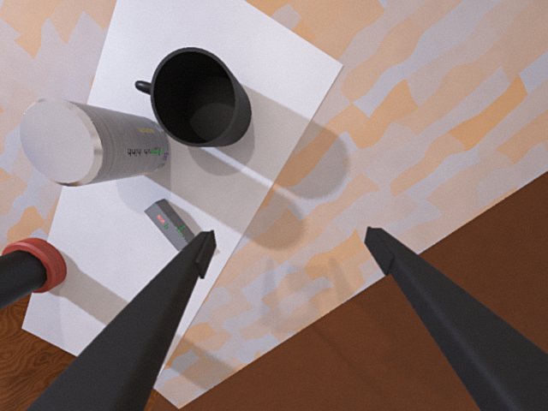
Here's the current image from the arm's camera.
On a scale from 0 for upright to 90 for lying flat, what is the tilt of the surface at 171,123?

0°

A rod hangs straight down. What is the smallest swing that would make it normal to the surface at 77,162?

0°

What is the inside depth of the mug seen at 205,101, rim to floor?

7 centimetres

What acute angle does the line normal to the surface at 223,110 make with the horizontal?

90°

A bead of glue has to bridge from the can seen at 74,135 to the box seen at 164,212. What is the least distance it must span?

4 centimetres

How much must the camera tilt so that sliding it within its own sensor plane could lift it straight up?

74°

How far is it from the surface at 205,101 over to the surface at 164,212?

15 centimetres

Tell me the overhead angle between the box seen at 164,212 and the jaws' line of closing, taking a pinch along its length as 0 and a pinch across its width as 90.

56°

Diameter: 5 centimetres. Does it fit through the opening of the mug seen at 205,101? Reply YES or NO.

YES

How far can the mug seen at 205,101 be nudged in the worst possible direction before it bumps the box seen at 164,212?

10 centimetres

